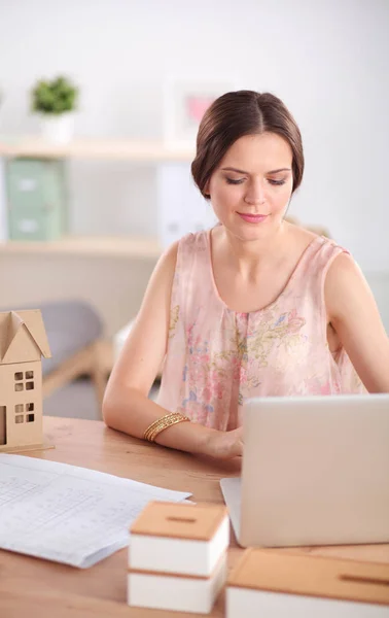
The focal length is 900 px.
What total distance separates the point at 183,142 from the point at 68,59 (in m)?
0.60

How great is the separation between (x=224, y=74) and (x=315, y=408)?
2.54m

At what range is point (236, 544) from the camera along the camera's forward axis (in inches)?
49.7

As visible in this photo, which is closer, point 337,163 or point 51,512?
point 51,512

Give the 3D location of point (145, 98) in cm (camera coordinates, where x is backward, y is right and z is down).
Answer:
(-359, -20, -84)

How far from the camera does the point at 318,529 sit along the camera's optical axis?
1248 millimetres

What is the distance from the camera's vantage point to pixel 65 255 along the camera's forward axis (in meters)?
3.86

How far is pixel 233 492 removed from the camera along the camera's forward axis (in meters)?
1.43

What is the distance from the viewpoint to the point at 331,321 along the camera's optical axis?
1.86 metres

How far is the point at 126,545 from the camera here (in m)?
1.27

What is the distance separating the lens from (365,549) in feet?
4.09

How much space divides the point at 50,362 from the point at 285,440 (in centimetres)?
223

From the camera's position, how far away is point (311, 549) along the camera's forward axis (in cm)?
125

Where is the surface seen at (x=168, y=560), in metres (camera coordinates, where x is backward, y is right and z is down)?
(-1.09, -0.03, 0.31)

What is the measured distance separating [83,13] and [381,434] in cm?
276

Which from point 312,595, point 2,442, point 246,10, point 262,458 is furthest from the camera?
point 246,10

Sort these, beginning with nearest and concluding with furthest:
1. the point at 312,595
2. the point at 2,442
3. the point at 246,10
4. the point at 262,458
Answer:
the point at 312,595 < the point at 262,458 < the point at 2,442 < the point at 246,10

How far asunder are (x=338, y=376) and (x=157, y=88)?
2.01 m

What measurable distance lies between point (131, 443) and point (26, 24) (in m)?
2.43

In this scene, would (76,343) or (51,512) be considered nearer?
(51,512)

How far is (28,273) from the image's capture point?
3955 millimetres

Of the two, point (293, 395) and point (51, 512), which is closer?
point (51, 512)

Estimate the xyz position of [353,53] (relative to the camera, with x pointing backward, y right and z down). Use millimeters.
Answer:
(-3361, 594, -956)
